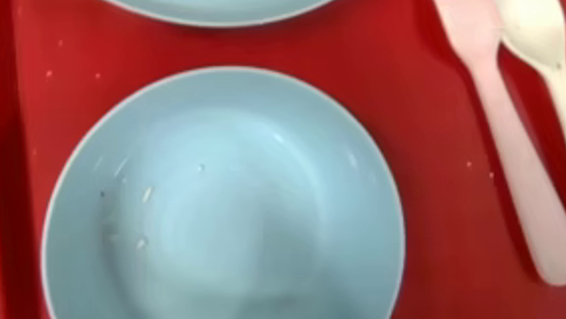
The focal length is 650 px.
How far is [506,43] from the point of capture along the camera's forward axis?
0.28 meters

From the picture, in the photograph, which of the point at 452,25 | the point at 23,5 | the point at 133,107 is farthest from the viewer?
the point at 452,25

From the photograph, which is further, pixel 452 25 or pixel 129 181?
pixel 452 25

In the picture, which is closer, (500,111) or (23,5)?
(23,5)

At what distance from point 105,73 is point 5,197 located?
58mm

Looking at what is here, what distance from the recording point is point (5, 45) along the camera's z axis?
0.769ft

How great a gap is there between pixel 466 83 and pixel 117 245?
6.34 inches

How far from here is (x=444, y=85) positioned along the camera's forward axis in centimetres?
28.1

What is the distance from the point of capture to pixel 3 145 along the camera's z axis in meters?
0.23

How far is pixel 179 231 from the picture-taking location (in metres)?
0.25

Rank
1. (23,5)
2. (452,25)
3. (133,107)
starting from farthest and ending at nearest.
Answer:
(452,25), (23,5), (133,107)

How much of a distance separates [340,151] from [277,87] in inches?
1.39

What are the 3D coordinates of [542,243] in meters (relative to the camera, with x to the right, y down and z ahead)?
(0.112, 0.036, 0.287)

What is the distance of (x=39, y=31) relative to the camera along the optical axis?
240 millimetres

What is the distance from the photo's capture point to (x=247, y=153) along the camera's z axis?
25.6cm

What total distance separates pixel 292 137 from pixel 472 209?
0.301ft

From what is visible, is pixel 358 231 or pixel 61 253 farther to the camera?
pixel 358 231

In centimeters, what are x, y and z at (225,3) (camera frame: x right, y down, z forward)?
(-2.3, -6.2, 25.2)

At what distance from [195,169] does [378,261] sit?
0.08 meters

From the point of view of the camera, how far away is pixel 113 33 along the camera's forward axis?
0.809ft

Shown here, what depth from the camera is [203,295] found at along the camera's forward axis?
0.26 m

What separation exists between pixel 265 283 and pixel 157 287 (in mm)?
42

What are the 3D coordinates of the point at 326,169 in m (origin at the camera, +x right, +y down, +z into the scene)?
(0.016, 0.003, 0.251)
